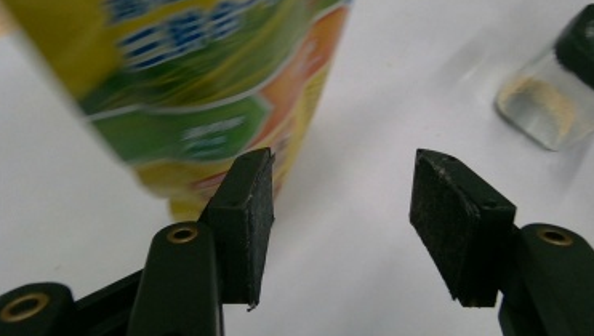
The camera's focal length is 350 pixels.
* **depth to pixel (340, 98) (centimeters):** 27.3
* **depth to pixel (239, 184) (centimeters):** 8.3
* **nearest pick (pixel (333, 240), pixel (572, 311)):** pixel (572, 311)
* **estimated depth of pixel (388, 64) (centimeters):** 29.9
* **measured depth of pixel (28, 232) (centimeters):** 19.1
* **pixel (361, 74) observed depth (centimeters):** 28.8
